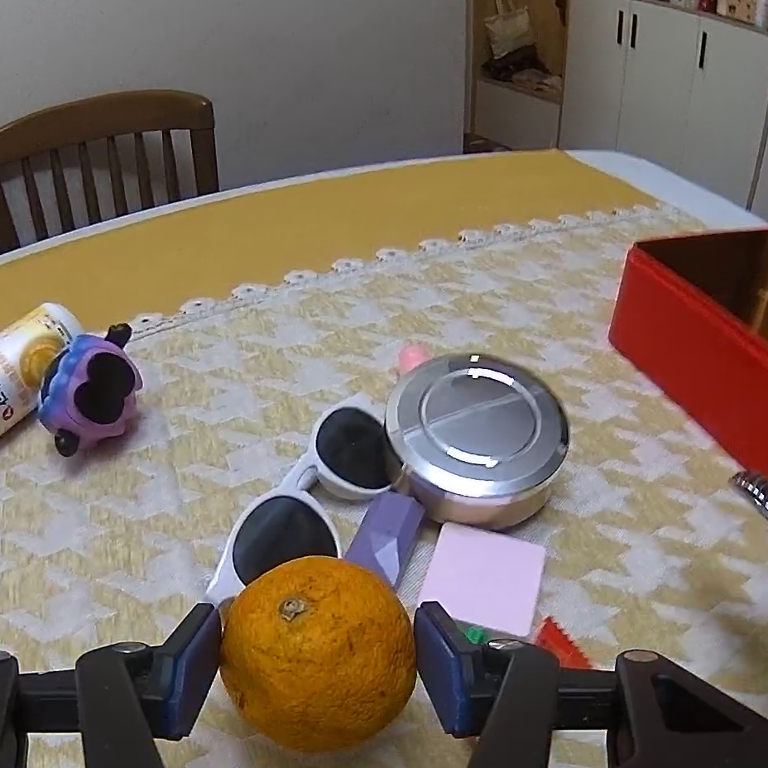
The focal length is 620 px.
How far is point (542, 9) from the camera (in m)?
2.297
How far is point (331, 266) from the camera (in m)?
0.409
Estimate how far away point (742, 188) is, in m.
1.661
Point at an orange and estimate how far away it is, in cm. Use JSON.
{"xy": [320, 654], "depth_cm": 13.7}
